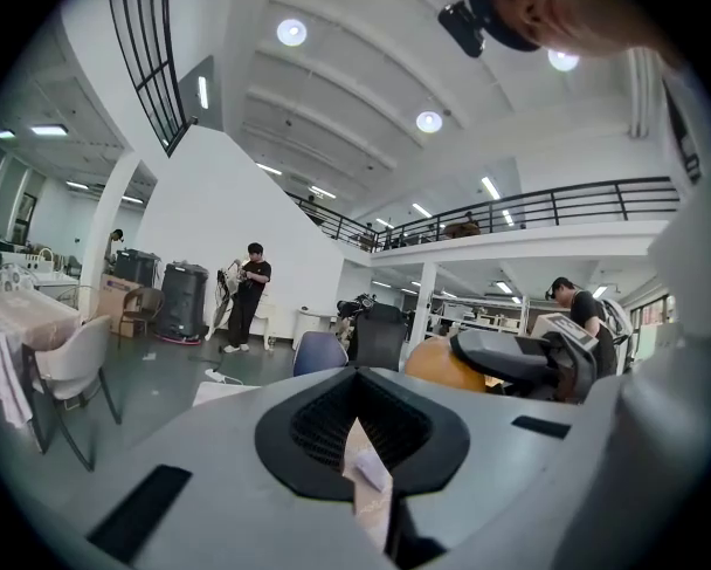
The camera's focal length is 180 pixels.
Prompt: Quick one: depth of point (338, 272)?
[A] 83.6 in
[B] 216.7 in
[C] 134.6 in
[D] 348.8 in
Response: [C] 134.6 in

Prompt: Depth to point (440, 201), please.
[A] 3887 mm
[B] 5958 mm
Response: [B] 5958 mm

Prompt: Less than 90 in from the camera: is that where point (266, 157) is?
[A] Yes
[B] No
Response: [B] No

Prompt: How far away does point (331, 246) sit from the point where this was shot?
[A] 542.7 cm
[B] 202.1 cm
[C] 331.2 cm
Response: [C] 331.2 cm

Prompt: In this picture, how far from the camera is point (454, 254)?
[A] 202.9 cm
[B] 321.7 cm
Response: [B] 321.7 cm

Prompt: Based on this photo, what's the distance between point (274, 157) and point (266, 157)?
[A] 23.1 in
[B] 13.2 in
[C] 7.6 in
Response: [B] 13.2 in

